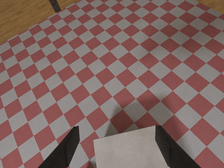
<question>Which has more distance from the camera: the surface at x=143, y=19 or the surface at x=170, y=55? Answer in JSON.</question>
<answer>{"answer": "surface at x=143, y=19"}</answer>
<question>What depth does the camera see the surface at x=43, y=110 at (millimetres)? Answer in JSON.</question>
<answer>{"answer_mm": 366}</answer>
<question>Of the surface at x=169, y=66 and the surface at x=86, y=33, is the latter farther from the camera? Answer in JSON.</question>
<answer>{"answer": true}</answer>
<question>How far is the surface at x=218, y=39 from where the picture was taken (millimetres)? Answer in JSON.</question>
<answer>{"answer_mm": 399}</answer>
